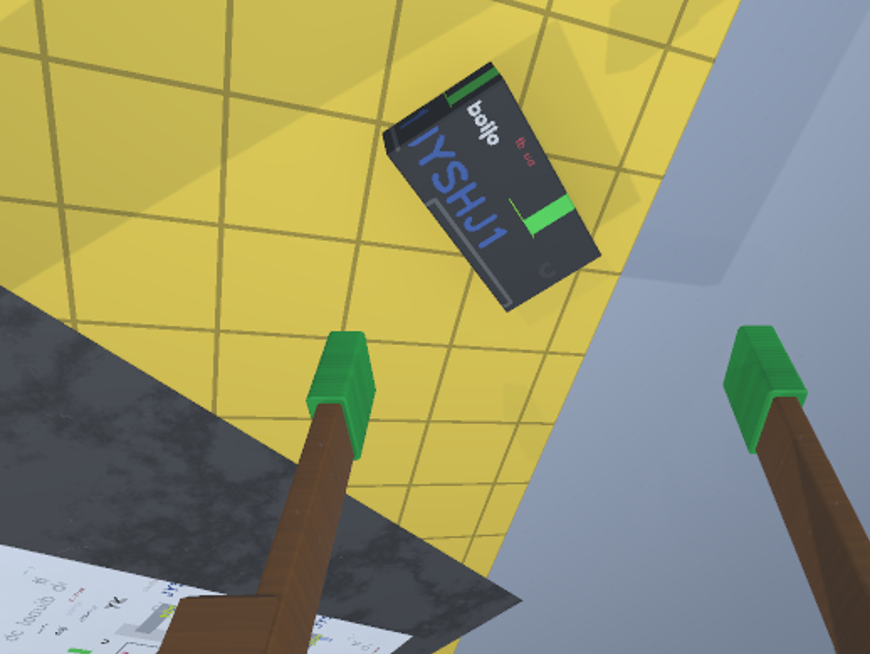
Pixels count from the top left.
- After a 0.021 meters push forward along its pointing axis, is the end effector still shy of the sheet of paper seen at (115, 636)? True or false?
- true
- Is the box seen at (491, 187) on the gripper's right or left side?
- The answer is left.
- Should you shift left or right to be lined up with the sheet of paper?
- The sheet of paper? left.
